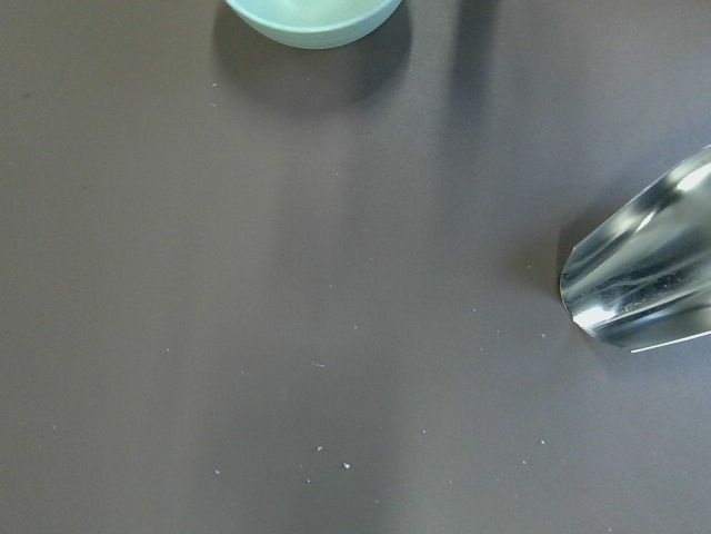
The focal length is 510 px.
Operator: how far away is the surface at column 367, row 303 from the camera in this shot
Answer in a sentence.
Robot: The image puts the surface at column 367, row 303 at a depth of 32.3 centimetres.
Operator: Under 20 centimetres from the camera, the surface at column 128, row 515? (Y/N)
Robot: N.
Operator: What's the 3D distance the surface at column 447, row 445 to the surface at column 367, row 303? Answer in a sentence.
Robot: distance from the surface at column 447, row 445 to the surface at column 367, row 303 is roughly 9.9 centimetres
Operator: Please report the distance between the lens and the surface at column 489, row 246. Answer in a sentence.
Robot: The surface at column 489, row 246 sits 32.4 centimetres from the camera.
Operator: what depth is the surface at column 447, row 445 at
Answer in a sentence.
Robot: The distance from the camera to the surface at column 447, row 445 comes out to 31.1 centimetres.
